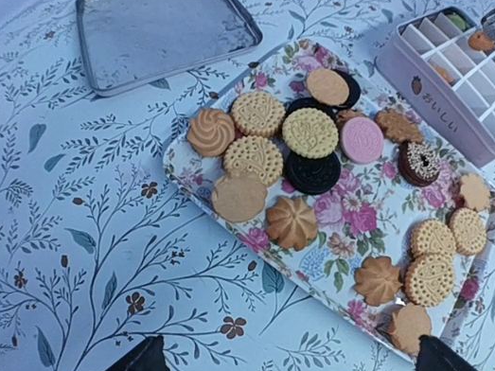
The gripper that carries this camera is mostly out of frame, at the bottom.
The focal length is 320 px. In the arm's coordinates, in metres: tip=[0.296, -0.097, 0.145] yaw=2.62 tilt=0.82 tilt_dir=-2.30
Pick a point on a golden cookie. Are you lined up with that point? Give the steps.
Golden cookie: pixel (252, 153)
Spot straight below the gripper: (249, 329)
Gap right in the picture ≈ -0.004 m
Gap up in the picture ≈ 0.136 m
Picture right, in the arm's axes = (cos(yaw), sin(yaw)) = (cos(2.62), sin(2.62)) = (-0.867, 0.498)
Picture up, in the arm's axes = (-sin(yaw), cos(yaw)) = (-0.498, -0.867)
Move = gap right * picture right + gap up * picture up = -0.004 * (-0.867, 0.498) + 0.136 * (-0.498, -0.867) = (-0.064, -0.120) m
New position = tip + move = (0.296, -0.097) + (-0.064, -0.120) = (0.232, -0.217) m
Length of the move = sqrt((-0.064)^2 + (-0.120)^2) = 0.136 m
Lined up (within 0.02 m)? 0.136 >= 0.02, so no
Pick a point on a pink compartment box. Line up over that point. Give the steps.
Pink compartment box: pixel (470, 94)
Spot straight below the gripper: (249, 329)
Gap right in the picture ≈ 0.227 m
Gap up in the picture ≈ 0.229 m
Picture right, in the arm's axes = (cos(yaw), sin(yaw)) = (cos(2.62), sin(2.62)) = (-0.867, 0.498)
Picture up, in the arm's axes = (-sin(yaw), cos(yaw)) = (-0.498, -0.867)
Move = gap right * picture right + gap up * picture up = 0.227 * (-0.867, 0.498) + 0.229 * (-0.498, -0.867) = (-0.311, -0.085) m
New position = tip + move = (0.296, -0.097) + (-0.311, -0.085) = (-0.015, -0.182) m
Length of the move = sqrt((-0.311)^2 + (-0.085)^2) = 0.322 m
Lined up to begin with (within 0.02 m)? 0.322 >= 0.02, so no
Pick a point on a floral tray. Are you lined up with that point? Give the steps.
Floral tray: pixel (367, 215)
Spot straight below the gripper: (249, 329)
Gap right in the picture ≈ 0.099 m
Gap up in the picture ≈ 0.095 m
Picture right, in the arm's axes = (cos(yaw), sin(yaw)) = (cos(2.62), sin(2.62)) = (-0.867, 0.498)
Picture up, in the arm's axes = (-sin(yaw), cos(yaw)) = (-0.498, -0.867)
Move = gap right * picture right + gap up * picture up = 0.099 * (-0.867, 0.498) + 0.095 * (-0.498, -0.867) = (-0.133, -0.033) m
New position = tip + move = (0.296, -0.097) + (-0.133, -0.033) = (0.163, -0.130) m
Length of the move = sqrt((-0.133)^2 + (-0.033)^2) = 0.137 m
Lined up (within 0.02 m)? 0.137 >= 0.02, so no
